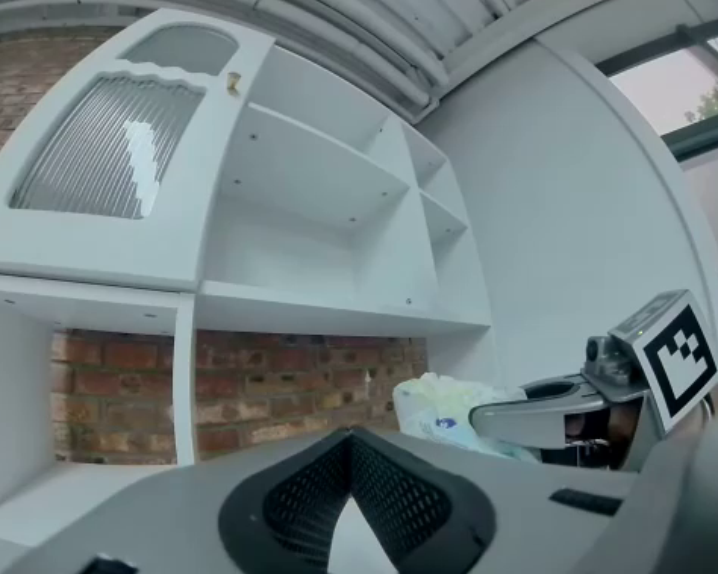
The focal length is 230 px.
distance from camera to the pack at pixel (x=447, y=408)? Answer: Somewhere near 0.163 m.
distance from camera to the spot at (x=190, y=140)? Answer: Somewhere near 0.213 m.
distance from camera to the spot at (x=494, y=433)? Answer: Somewhere near 0.140 m.
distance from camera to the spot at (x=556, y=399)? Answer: Somewhere near 0.123 m.
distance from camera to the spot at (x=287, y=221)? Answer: Somewhere near 0.567 m.
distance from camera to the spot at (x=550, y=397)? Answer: Somewhere near 0.131 m.
